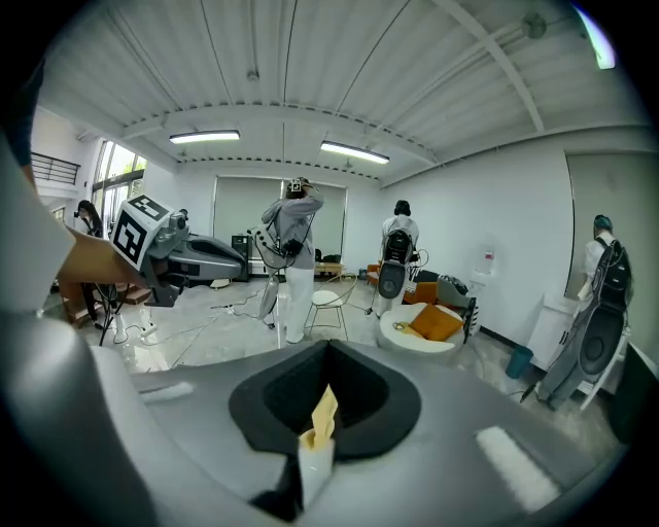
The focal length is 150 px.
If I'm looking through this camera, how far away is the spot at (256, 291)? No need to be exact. 288 centimeters.
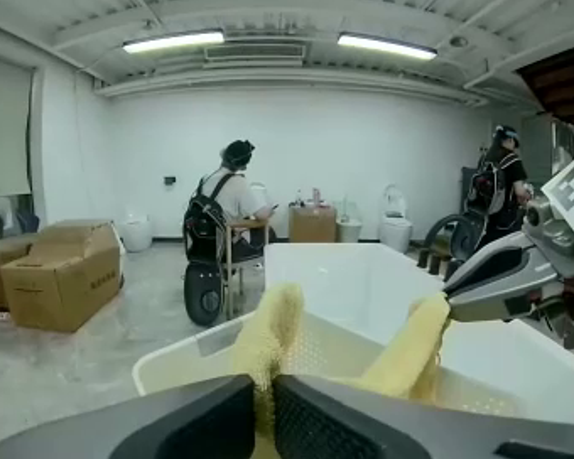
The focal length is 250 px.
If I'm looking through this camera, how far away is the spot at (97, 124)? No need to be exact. 346 centimeters.
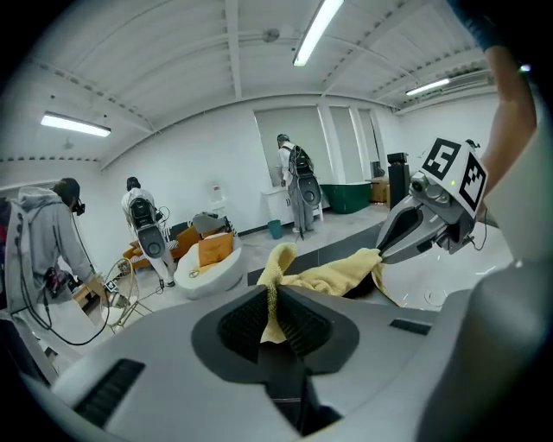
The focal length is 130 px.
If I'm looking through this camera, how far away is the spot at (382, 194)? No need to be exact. 246 centimeters.
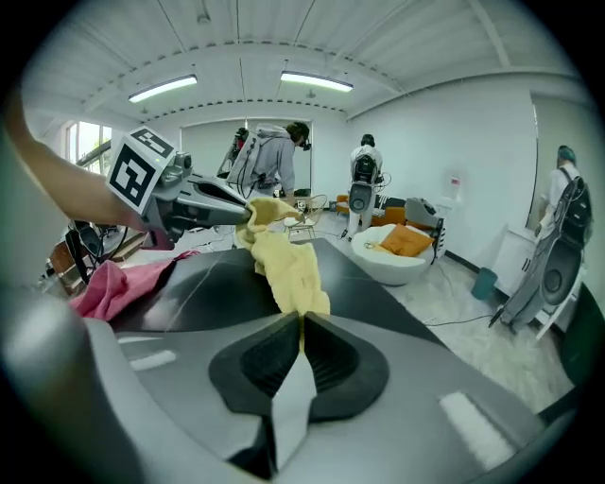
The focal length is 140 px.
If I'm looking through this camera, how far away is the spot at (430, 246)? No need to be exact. 116 centimeters.
